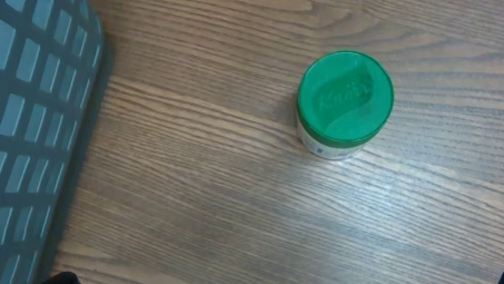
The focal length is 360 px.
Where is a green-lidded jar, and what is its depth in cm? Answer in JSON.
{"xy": [345, 98], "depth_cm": 24.4}
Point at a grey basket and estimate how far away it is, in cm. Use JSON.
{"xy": [11, 38], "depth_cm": 20.9}
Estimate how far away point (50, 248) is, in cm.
32.0
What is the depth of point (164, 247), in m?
0.326
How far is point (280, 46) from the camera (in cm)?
34.2
